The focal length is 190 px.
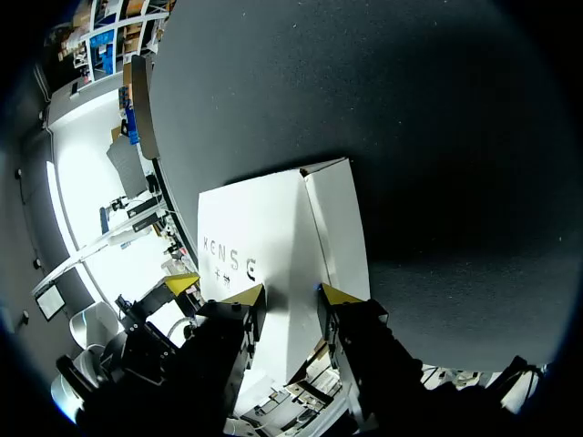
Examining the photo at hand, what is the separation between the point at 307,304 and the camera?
0.11 meters

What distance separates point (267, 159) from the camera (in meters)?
0.17

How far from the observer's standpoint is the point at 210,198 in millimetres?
185

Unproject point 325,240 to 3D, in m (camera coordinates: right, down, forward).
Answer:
(0.017, 0.012, 0.103)

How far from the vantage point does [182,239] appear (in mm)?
1210

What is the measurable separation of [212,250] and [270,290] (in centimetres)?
10.0

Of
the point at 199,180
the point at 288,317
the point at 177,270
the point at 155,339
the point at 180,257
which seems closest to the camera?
the point at 288,317

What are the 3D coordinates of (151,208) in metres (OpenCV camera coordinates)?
(-0.998, -0.077, 1.080)

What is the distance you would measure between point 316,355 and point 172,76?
1603mm

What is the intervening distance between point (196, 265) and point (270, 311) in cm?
137.2

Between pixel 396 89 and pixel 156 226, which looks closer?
pixel 396 89

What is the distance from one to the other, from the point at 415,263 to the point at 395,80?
112 mm

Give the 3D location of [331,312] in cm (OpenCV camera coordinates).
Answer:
(1.7, 4.4, 8.1)

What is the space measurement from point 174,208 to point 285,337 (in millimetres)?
1368

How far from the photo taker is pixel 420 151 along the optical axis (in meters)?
0.08

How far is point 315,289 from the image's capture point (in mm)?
109

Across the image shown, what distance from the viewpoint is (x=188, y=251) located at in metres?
1.23

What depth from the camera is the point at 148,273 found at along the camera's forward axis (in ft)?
7.98

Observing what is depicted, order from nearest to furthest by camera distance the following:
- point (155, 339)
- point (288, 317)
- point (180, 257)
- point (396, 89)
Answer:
point (396, 89) → point (288, 317) → point (155, 339) → point (180, 257)

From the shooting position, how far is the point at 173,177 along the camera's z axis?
1.661 ft

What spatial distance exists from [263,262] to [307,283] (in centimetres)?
3.0

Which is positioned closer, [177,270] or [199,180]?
[199,180]

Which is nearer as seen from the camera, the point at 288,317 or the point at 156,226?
the point at 288,317
